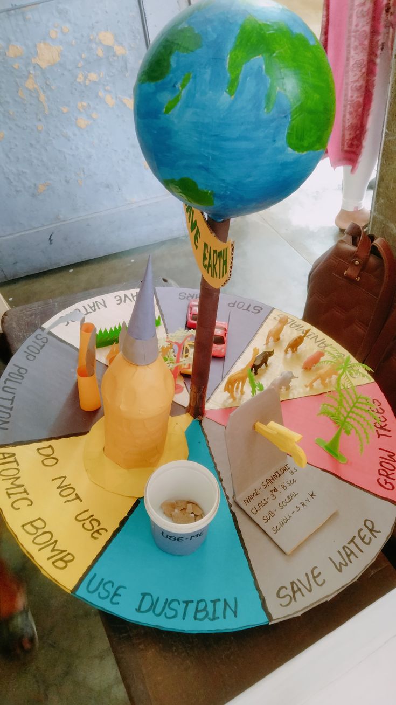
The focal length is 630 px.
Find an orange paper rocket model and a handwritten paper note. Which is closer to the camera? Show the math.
Orange paper rocket model: pixel (137, 389), depth ≈ 67.7 cm
Handwritten paper note: pixel (273, 478), depth ≈ 75.4 cm
Comparison: 67.7 < 75.4
Closer: orange paper rocket model
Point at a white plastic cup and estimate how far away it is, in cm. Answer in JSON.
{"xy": [180, 490], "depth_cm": 69.7}
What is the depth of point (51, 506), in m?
0.72
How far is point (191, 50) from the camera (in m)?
0.49
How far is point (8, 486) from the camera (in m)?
0.74
